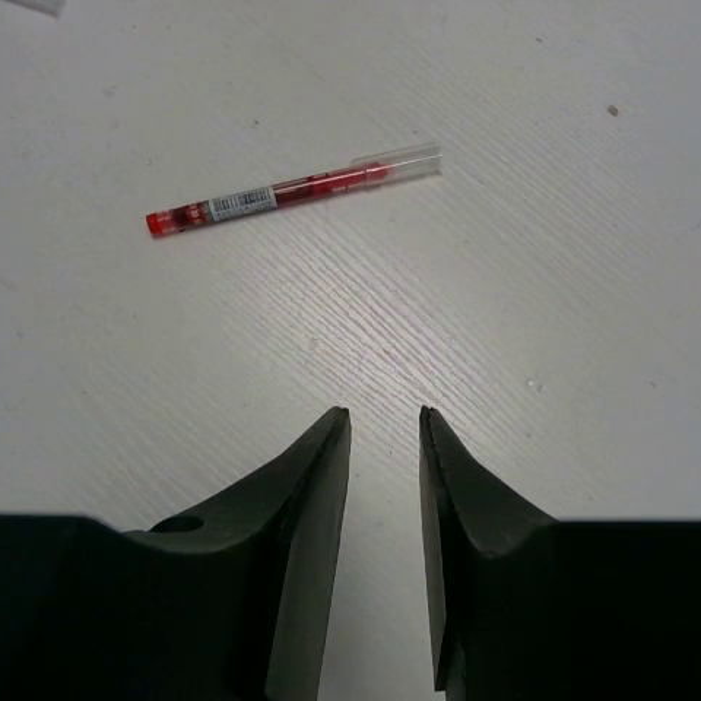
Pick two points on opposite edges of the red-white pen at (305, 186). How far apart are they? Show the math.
Real size ≈ 14.3 cm
Edges: (147, 224), (440, 155)
Size in pixels = √((440 - 147)² + (224 - 155)²) = 301 px
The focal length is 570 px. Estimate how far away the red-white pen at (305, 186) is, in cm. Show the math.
Distance from the camera = focal length · real size / size in pixels = 570 · 14.3 / 301 = 27.1 cm
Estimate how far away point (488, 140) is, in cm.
29.2
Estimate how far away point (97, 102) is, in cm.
26.9
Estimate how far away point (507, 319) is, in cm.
27.6
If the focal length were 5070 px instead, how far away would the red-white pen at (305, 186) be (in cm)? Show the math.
Distance from the camera = focal length · real size / size in pixels = 5070 · 14.3 / 301 = 240.9 cm
